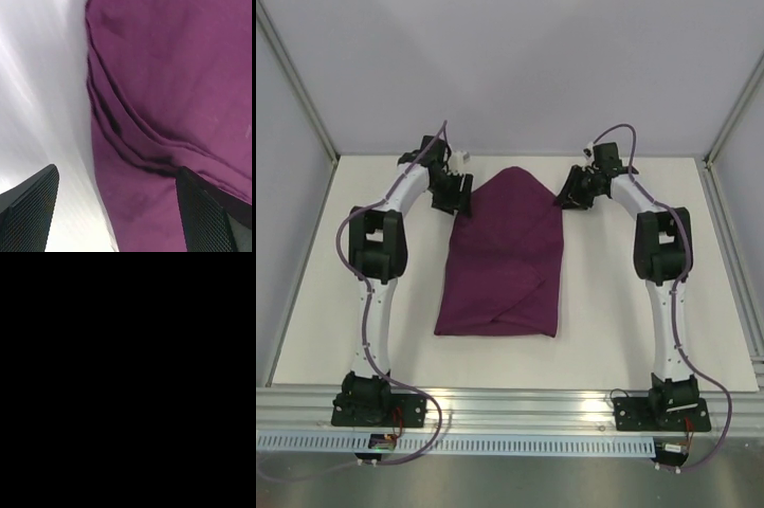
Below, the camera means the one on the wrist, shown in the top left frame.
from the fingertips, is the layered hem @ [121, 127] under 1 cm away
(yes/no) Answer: no
